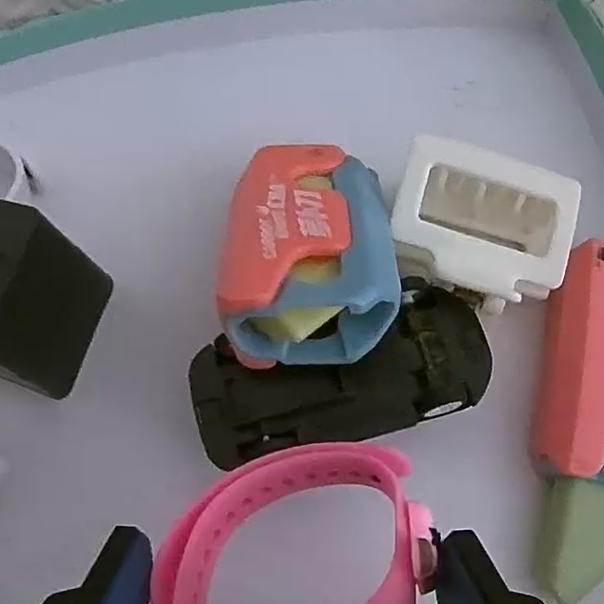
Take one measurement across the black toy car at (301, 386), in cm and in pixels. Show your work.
Physical size ≈ 7.7 cm
Edge pixels: (193, 413), (486, 341)
Size in the image = sqrt((486 - 193)^2 + (413 - 341)^2) = 302 px
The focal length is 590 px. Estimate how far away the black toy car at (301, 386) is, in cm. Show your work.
Distance = focal length * physical size / size in the image = 590 * 7.7 / 302 = 15.0 cm
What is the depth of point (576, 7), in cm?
16.9
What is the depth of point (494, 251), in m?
0.149
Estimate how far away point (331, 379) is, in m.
0.143
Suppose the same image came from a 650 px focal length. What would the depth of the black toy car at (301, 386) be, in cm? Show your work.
Distance = focal length * physical size / size in the image = 650 * 7.7 / 302 = 16.6 cm
